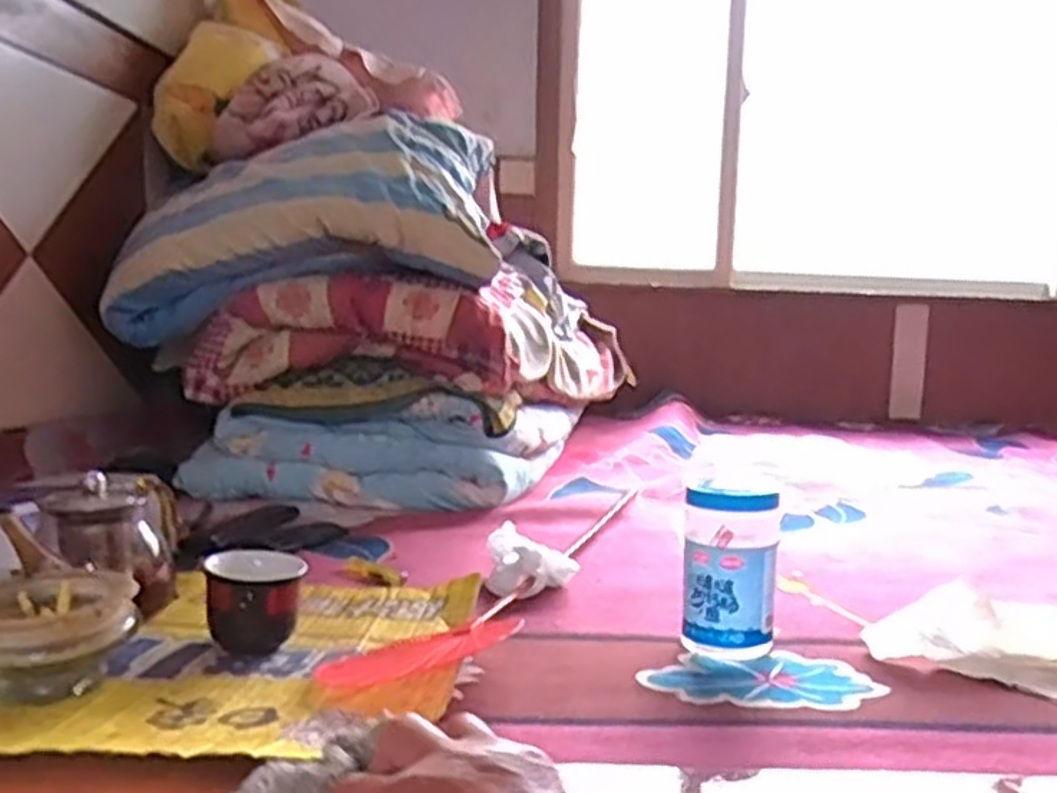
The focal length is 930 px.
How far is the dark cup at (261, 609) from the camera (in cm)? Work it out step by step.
Opposite edges: (255, 549), (255, 657)
Real size ≈ 8.0 cm
Apparent size = 657 − 549 = 108 px
Depth = focal length × real size ÷ apparent size = 930 × 8.0 ÷ 108 = 68.9 cm
